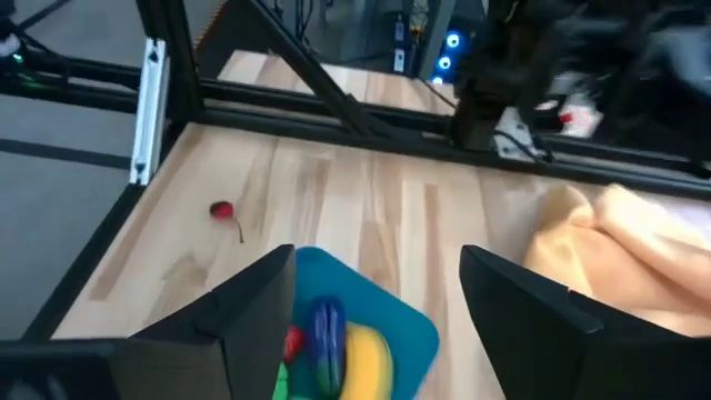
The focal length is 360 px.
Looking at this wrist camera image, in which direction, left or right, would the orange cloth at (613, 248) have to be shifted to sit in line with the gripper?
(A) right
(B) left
(B)
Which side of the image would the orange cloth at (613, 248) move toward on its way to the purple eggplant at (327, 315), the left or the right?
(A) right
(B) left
(B)
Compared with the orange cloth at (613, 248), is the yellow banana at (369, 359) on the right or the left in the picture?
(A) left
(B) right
(A)
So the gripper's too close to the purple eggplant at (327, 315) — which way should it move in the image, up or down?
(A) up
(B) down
(A)
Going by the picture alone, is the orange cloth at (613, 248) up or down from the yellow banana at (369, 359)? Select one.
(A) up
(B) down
(A)
